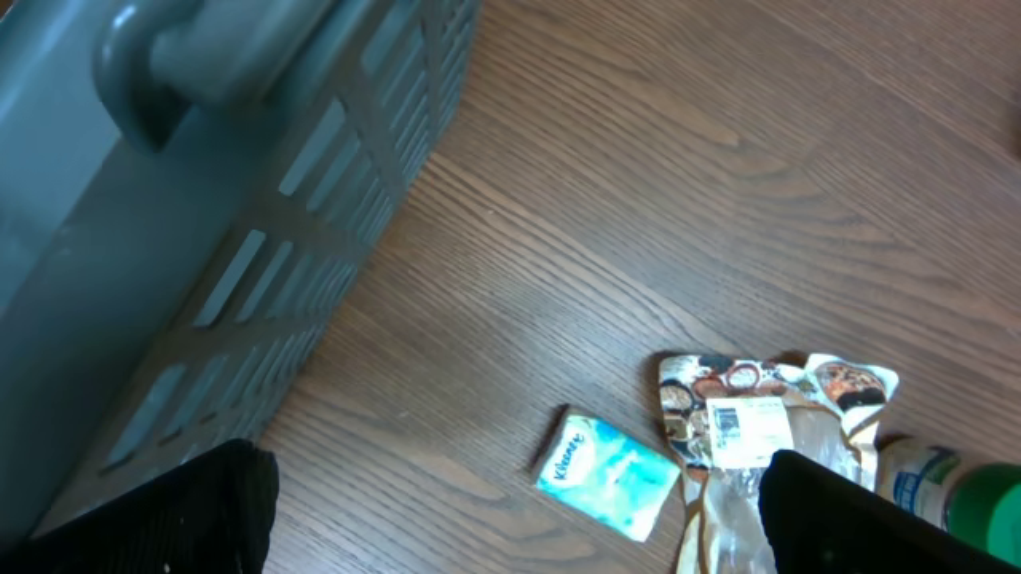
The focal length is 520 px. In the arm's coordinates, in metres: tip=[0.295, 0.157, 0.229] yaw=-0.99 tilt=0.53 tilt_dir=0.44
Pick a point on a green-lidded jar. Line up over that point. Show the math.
Green-lidded jar: at (954, 488)
Going straight down, the gripper lands at: (480, 367)
Offset right in the image ≈ 0.262 m
Offset up in the image ≈ -0.062 m
Image right, in the arm's axes = (cos(yaw), sin(yaw)) = (cos(-0.99), sin(-0.99)) = (0.549, -0.836)
Image up, in the arm's axes = (-sin(yaw), cos(yaw)) = (0.836, 0.549)
Move = offset right · image right + offset up · image up = 0.262 · (0.549, -0.836) + (-0.062) · (0.836, 0.549) = (0.092, -0.253) m
Goal = tip + move = (0.295, 0.157) + (0.092, -0.253) = (0.387, -0.096) m
Length of the move = √(0.092² + (-0.253)²) = 0.269 m
Lined up already (within 0.02 m)? 0.269 ≥ 0.02, so no
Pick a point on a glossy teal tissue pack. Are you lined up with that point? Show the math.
Glossy teal tissue pack: at (600, 471)
Going straight down, the gripper lands at: (480, 367)
Offset right in the image ≈ 0.071 m
Offset up in the image ≈ -0.058 m
Image right, in the arm's axes = (cos(yaw), sin(yaw)) = (cos(-0.99), sin(-0.99)) = (0.549, -0.836)
Image up, in the arm's axes = (-sin(yaw), cos(yaw)) = (0.836, 0.549)
Move = offset right · image right + offset up · image up = 0.071 · (0.549, -0.836) + (-0.058) · (0.836, 0.549) = (-0.010, -0.091) m
Goal = tip + move = (0.295, 0.157) + (-0.010, -0.091) = (0.285, 0.066) m
Length of the move = √((-0.010)² + (-0.091)²) = 0.092 m
Lined up (within 0.02 m)? 0.092 ≥ 0.02, so no
